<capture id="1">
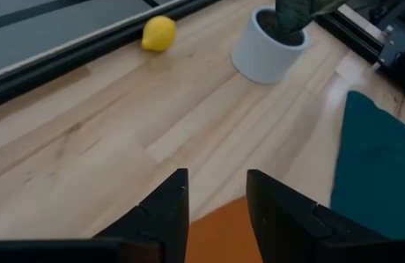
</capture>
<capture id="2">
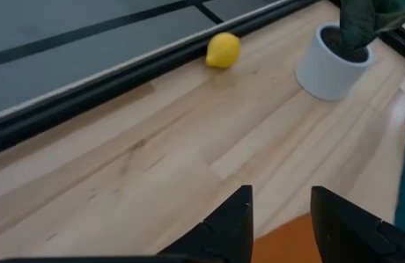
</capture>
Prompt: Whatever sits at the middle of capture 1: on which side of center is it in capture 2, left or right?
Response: right

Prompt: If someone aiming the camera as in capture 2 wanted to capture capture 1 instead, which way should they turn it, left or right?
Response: right

